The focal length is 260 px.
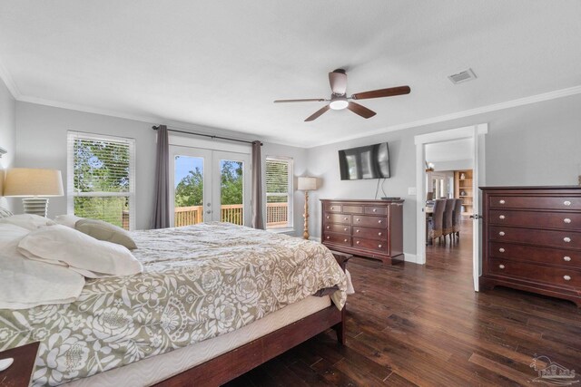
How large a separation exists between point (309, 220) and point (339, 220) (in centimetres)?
139

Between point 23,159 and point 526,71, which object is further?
point 23,159

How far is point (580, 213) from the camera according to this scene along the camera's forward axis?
2.70 meters

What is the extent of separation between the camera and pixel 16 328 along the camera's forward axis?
0.96 meters

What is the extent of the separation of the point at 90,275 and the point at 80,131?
3365mm

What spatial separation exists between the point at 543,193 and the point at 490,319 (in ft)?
5.13

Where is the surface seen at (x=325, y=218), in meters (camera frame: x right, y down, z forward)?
(0.74, 0.53, 5.45)

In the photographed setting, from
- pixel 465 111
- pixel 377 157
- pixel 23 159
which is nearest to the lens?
pixel 23 159

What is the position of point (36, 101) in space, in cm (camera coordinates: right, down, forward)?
(-324, -117, 331)

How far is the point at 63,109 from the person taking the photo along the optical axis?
11.4 ft

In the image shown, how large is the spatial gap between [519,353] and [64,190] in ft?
17.0

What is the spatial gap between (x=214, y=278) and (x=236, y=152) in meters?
4.01

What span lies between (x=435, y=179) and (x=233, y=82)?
1035 centimetres

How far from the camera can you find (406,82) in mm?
2850

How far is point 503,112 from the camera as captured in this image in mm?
3549

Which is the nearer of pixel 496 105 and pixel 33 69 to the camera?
pixel 33 69

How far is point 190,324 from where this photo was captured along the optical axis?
1313 mm

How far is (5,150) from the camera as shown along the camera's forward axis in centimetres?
254

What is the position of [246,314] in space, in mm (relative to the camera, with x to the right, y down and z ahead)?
(-257, 709, 1508)

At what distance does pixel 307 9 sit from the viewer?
1.75 m

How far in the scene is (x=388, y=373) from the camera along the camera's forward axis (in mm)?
1753

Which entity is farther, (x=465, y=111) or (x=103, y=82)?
(x=465, y=111)

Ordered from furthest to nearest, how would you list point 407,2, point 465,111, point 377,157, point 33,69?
point 377,157, point 465,111, point 33,69, point 407,2
